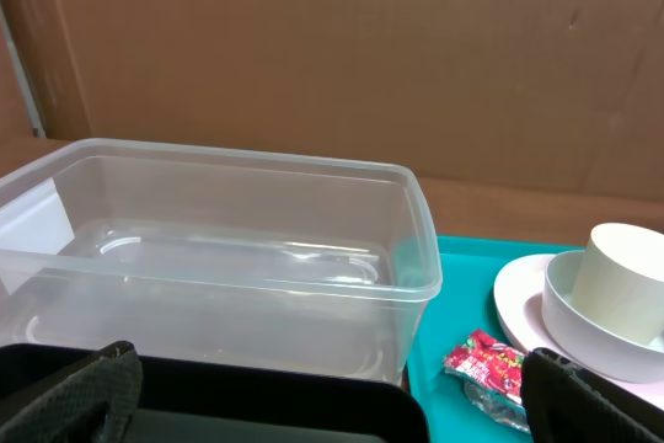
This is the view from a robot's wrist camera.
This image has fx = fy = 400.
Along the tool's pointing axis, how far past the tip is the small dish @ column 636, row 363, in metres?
For the fingertips to be even with the small dish @ column 636, row 363, the arm must advance 0.134 m.

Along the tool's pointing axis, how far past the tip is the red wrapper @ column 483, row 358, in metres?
For the fingertips to be even with the red wrapper @ column 483, row 358, the arm must advance 0.147 m.

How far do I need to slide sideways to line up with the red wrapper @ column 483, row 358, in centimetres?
To line the gripper up with the red wrapper @ column 483, row 358, it needs to move 11.1 cm to the right.

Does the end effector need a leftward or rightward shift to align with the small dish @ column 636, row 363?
In this image, the small dish @ column 636, row 363 sits on the gripper's right.

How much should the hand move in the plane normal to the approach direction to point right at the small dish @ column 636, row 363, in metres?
In the end effector's frame, pointing the fingers straight at the small dish @ column 636, row 363 calls for a shift of 0.212 m to the right and 0.137 m down.

